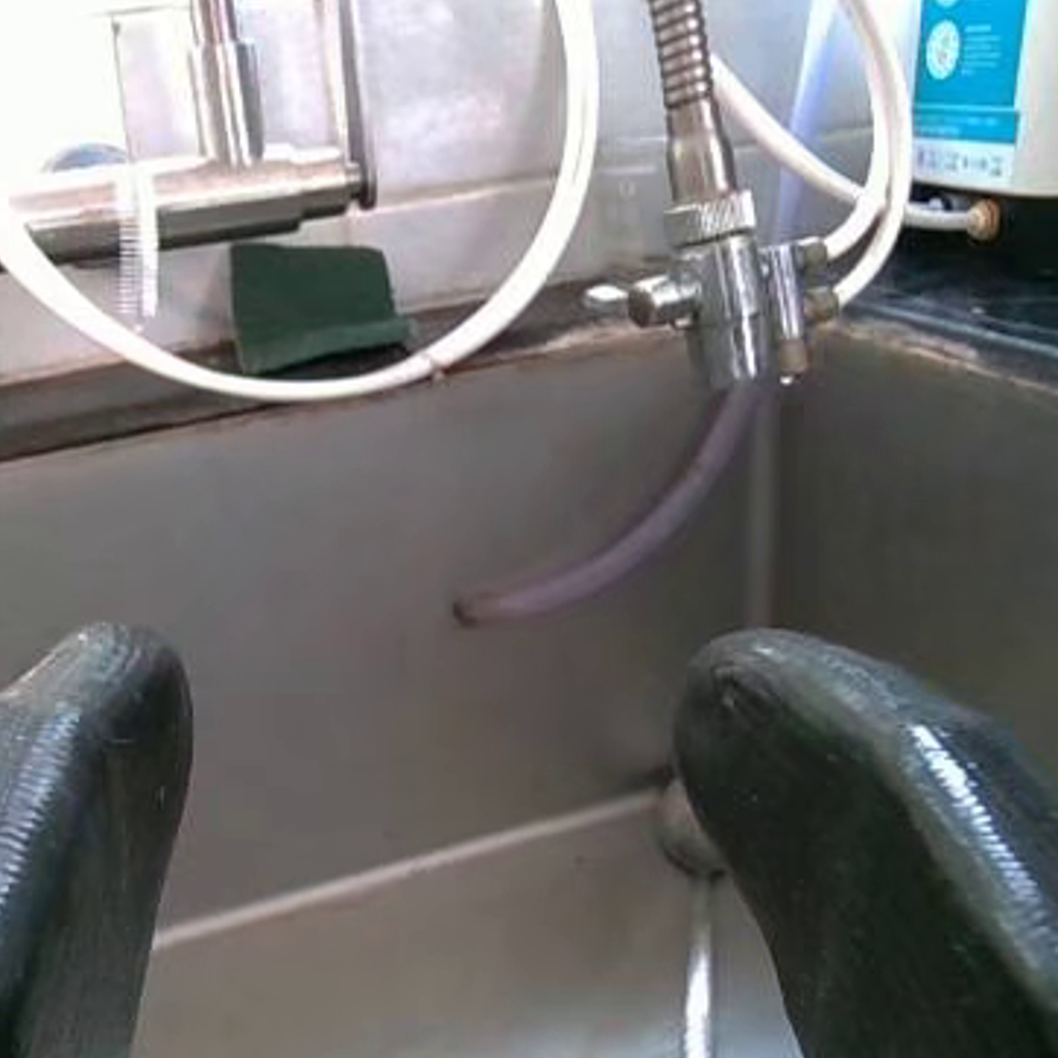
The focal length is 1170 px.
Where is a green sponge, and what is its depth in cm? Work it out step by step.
Location: (311, 305)
Endpoints: (236, 312), (390, 281)
Span in the image = sqrt((390 - 236)^2 + (312 - 281)^2) = 157 px
Actual span: about 6.1 cm
Distance = focal length * actual span / span in the image = 1170 * 6.1 / 157 = 45.5 cm
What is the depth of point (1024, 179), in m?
0.41
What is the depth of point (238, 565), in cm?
42.8
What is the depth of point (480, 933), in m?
0.47
